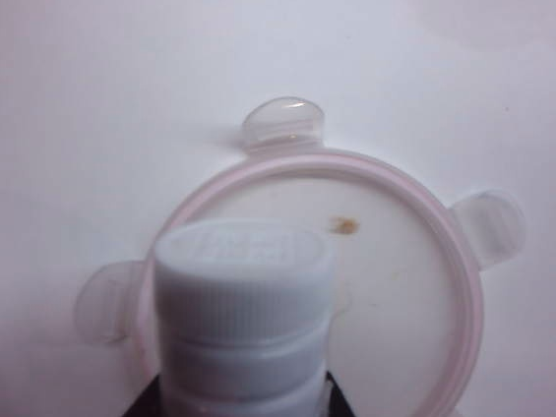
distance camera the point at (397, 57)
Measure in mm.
196
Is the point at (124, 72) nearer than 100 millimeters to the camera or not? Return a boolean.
False
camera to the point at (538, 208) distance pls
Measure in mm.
209
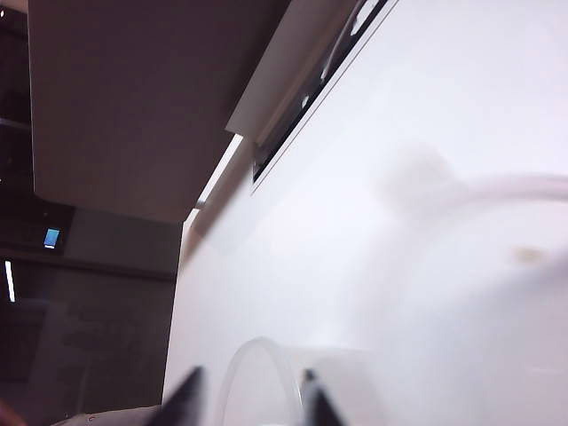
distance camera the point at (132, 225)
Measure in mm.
3193
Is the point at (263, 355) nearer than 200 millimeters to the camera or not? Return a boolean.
False
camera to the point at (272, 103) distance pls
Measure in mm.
613
